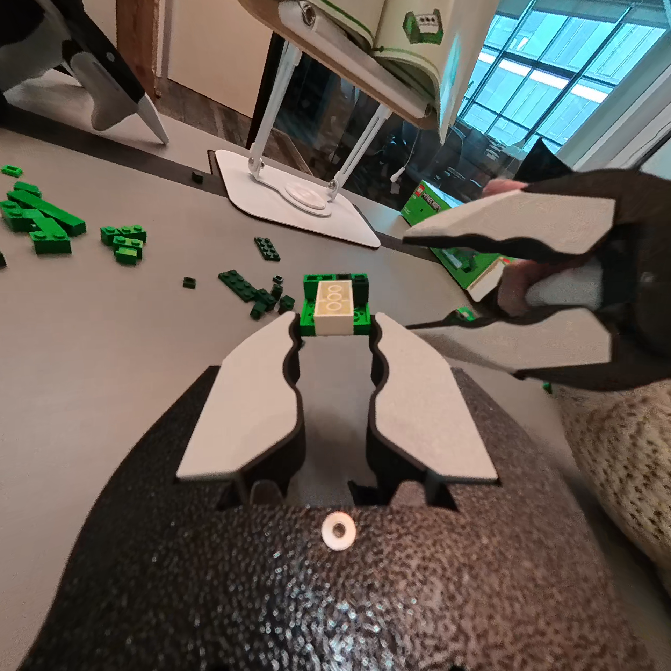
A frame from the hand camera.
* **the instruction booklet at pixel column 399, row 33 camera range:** 263 mm.
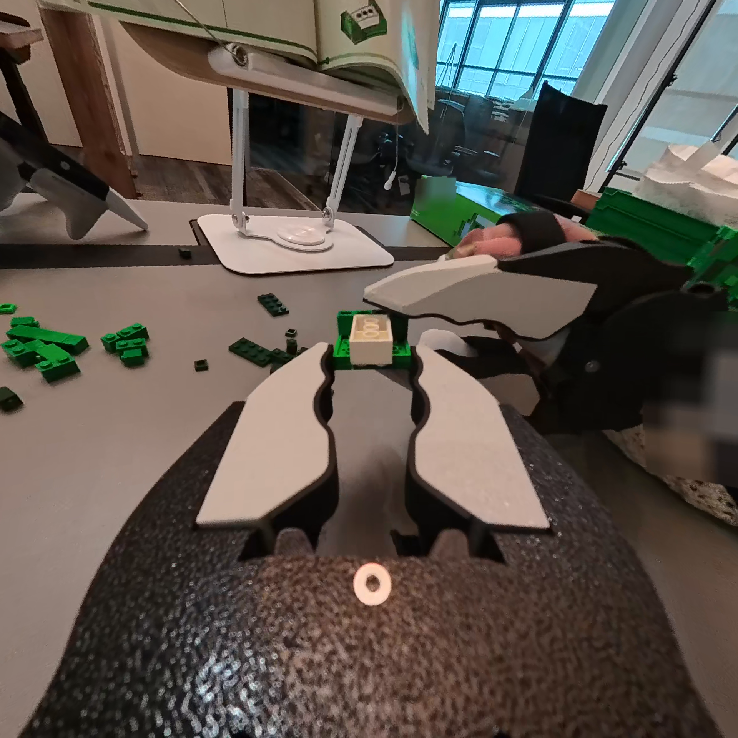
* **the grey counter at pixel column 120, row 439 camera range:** 168 mm.
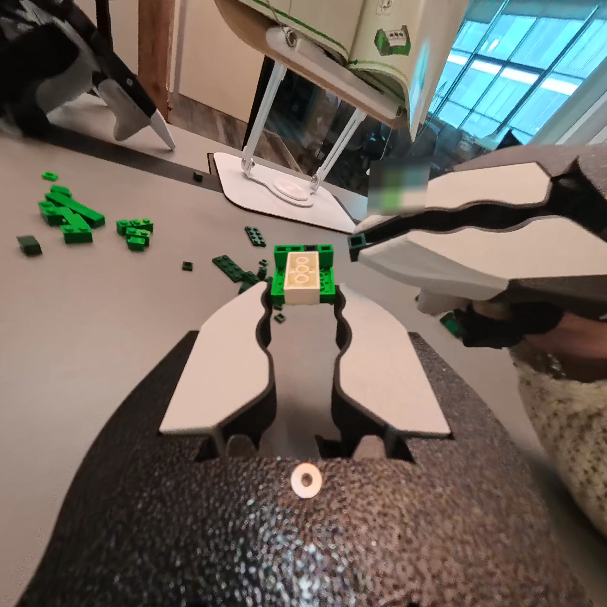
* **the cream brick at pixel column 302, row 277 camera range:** 120 mm.
